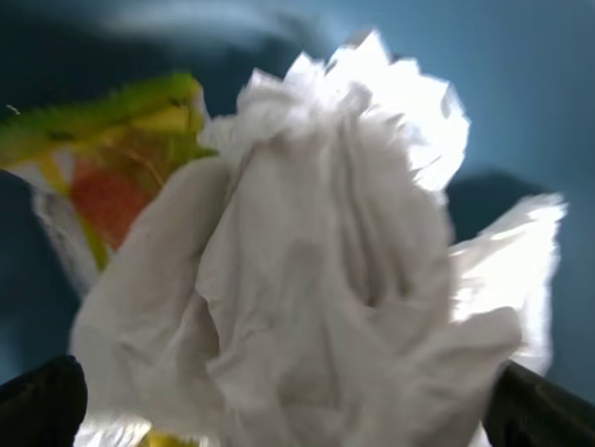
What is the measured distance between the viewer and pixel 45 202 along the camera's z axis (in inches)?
4.00

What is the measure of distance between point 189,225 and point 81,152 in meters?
0.030

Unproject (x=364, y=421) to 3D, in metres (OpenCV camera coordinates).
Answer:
(0.012, 0.036, 0.080)

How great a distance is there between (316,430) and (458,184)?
8.4 centimetres

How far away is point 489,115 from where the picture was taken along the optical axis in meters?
0.120

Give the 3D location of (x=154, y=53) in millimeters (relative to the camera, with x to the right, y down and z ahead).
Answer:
(-41, -48, 121)

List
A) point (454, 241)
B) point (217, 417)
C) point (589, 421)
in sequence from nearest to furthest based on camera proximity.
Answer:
point (589, 421) → point (217, 417) → point (454, 241)

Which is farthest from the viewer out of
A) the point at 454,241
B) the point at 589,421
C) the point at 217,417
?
the point at 454,241

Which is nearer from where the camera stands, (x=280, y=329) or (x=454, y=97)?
(x=280, y=329)

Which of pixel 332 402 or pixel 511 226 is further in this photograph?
pixel 511 226

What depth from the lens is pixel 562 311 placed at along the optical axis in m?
0.118

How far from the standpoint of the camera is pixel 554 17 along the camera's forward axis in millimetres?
101

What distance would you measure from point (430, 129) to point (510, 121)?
0.067 feet

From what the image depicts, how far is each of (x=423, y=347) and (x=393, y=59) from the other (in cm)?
8.1

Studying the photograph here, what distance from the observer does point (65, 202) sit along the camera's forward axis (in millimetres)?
101

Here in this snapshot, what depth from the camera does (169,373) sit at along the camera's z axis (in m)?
0.092

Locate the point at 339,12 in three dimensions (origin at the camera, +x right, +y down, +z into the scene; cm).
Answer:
(1.2, -5.9, 12.2)

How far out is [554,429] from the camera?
0.070 m

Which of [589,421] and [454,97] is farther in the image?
[454,97]

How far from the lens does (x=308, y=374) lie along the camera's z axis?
0.274 ft

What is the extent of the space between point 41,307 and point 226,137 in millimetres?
71

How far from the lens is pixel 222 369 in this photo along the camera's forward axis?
0.088 meters

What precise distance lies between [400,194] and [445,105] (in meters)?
0.045
